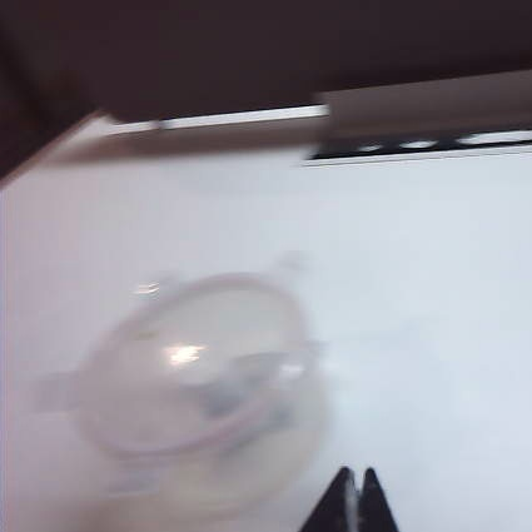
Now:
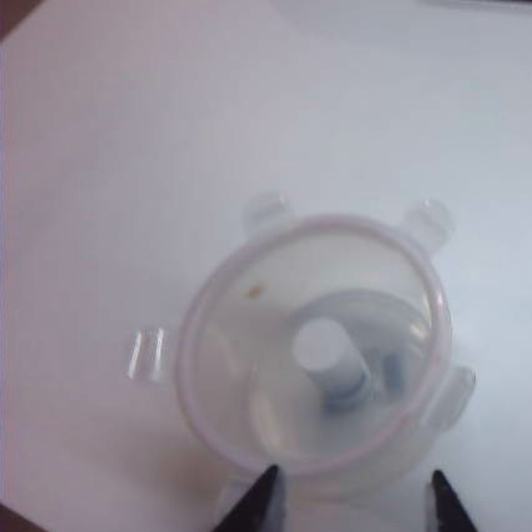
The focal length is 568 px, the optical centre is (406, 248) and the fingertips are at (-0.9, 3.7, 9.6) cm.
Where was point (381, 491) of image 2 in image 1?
[270, 497]
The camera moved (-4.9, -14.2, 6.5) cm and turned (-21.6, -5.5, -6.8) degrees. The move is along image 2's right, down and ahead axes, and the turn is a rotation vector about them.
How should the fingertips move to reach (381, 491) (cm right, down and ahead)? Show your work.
Match in image 1: (270, 497)
Lens distortion: small
Without the rotation = (270, 497) rotated by (21.6, 5.5, 6.8) degrees = (322, 254)
Parallax in y = 254 - 491 = -237 px
Pixels from centre = 254 - 248 = 6 px
Depth = (focal length · move down - pixels from centre · move ahead) / parallax = (568 · (-14.2) - 6 · 6.5) / (-237) = (-8065.6 - 39) / (-237) = -8104.6 / (-237) = 34.2 cm
Right of the camera = (x - centre x) · depth / focal length = (381 - 406) · 34.2 / 568 = -1.5 cm
Down from the camera = (y - centre y) · depth / focal length = (491 - 248) · 34.2 / 568 = 14.6 cm
From the fingertips = (right, down, depth) - fingertips = (-1.5, 14.6, 34.2) - (-0.9, 3.7, 9.6) = (-0.6, 10.9, 24.6) cm
Between the fingers? no
